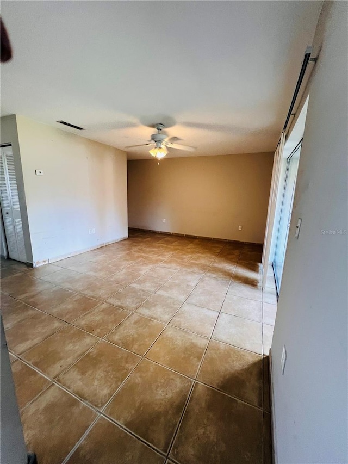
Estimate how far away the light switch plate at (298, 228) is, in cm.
115.5
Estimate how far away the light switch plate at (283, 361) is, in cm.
107.4
